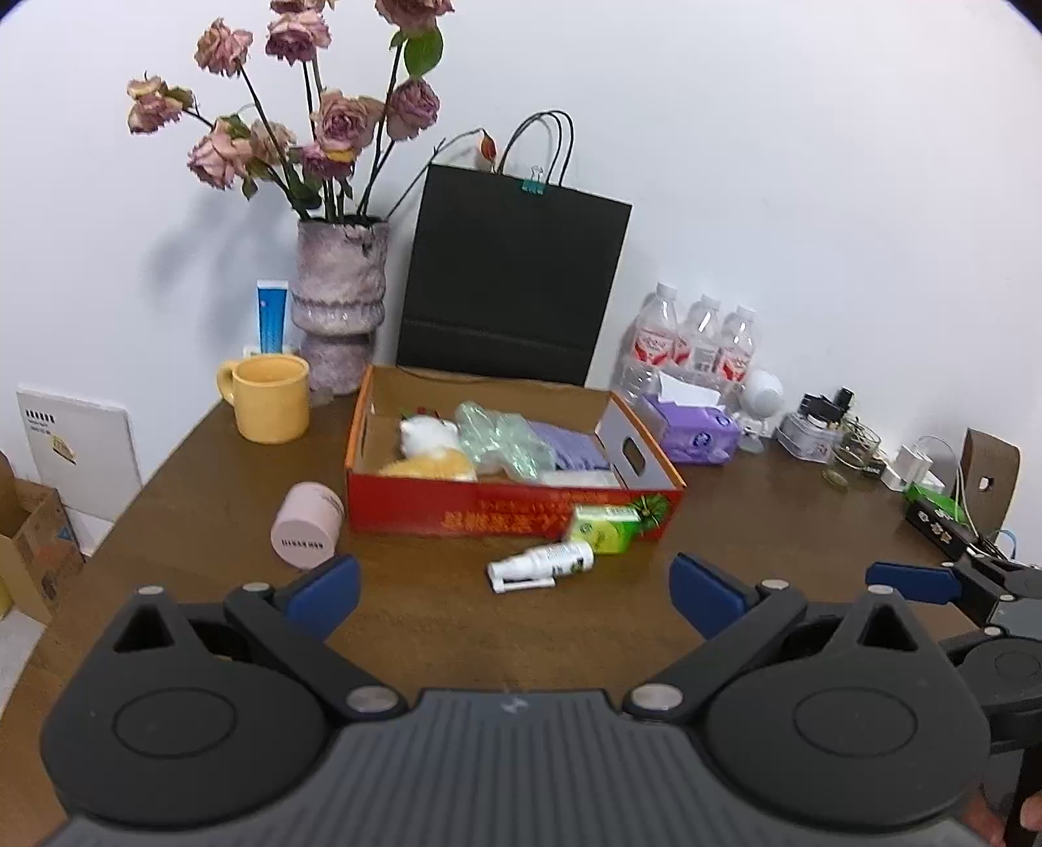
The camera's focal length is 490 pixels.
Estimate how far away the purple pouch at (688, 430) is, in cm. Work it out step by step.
Physical size ≈ 8.0 cm
Edge pixels: (683, 463), (693, 407)
Size in pixels = √((693 - 683)² + (463 - 407)²) = 57 px
Distance = focal length × physical size / size in pixels = 490 × 8.0 / 57 = 68.8 cm
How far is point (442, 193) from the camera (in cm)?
52.0
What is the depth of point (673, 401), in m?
0.671
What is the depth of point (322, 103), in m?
0.371
